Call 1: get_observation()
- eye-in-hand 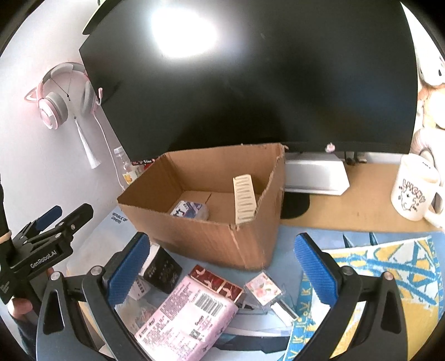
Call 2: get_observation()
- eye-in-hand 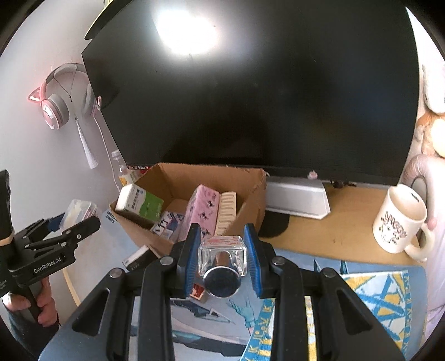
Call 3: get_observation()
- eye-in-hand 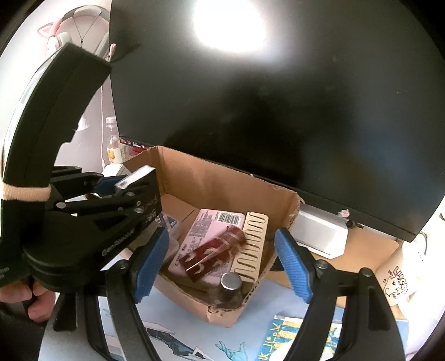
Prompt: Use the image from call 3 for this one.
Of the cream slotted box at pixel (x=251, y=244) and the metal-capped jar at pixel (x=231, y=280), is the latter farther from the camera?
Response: no

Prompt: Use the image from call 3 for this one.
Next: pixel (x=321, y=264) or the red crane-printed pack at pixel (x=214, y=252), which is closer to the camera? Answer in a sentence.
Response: Pixel (x=321, y=264) is nearer.

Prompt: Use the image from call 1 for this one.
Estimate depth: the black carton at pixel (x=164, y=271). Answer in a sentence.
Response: The depth is 189 millimetres.

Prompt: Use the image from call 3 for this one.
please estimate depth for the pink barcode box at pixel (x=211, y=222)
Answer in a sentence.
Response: That's 218 millimetres.

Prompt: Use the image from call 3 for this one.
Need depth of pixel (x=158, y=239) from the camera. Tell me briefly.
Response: 95 millimetres from the camera.

